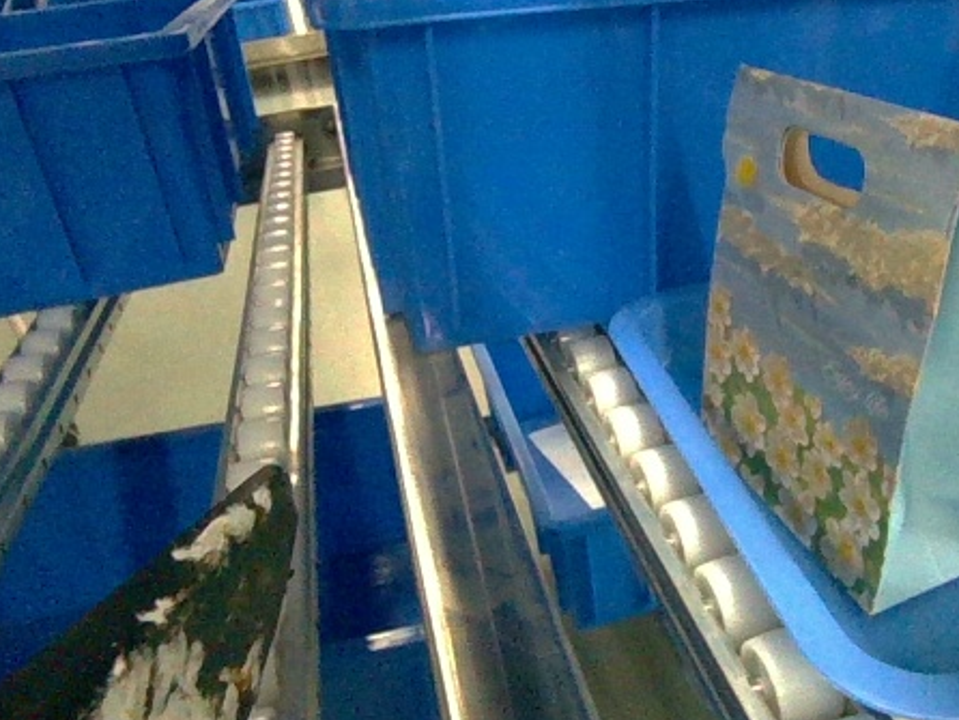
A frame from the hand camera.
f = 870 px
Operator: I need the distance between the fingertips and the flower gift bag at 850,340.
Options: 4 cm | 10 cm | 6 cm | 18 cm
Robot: 18 cm
